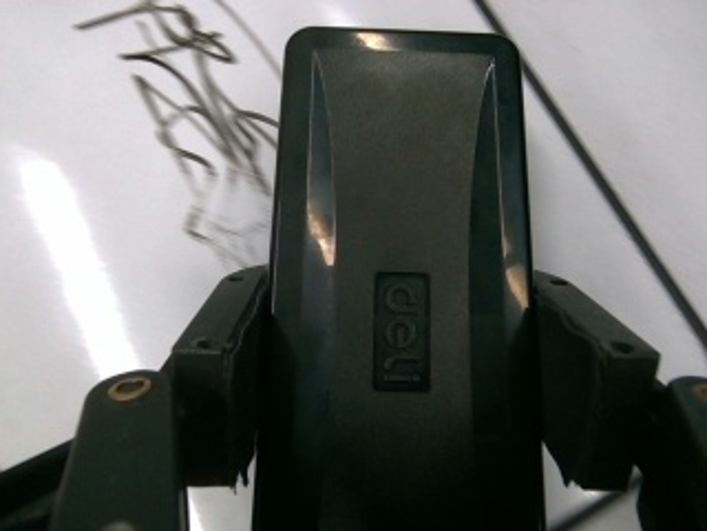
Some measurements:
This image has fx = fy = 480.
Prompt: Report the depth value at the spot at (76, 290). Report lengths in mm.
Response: About 113 mm.

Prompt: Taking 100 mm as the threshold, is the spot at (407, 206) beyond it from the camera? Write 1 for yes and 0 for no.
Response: 0

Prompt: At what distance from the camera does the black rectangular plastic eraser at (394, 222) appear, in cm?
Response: Maybe 8.2 cm.

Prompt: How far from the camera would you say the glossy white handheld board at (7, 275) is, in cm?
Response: 11.3 cm or so.

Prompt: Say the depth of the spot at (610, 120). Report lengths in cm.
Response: Somewhere near 13.5 cm.

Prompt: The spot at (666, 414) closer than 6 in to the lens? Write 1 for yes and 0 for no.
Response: 1

